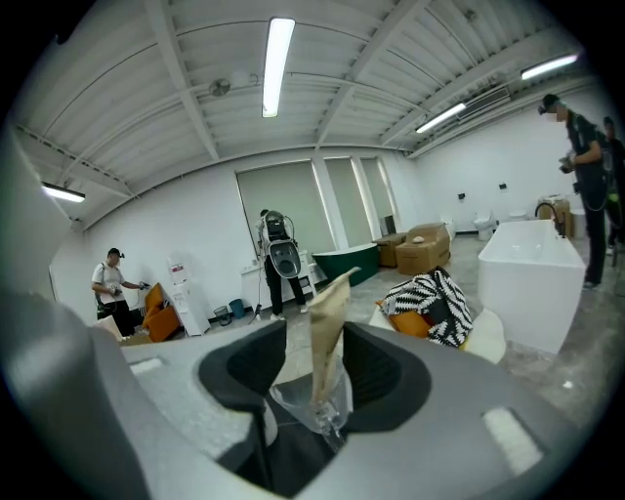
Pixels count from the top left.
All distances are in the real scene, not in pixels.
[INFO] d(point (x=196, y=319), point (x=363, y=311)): 2.52 m
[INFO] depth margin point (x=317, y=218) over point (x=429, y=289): 2.26 m
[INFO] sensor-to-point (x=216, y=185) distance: 2.31 m
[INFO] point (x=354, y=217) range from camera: 3.20 m
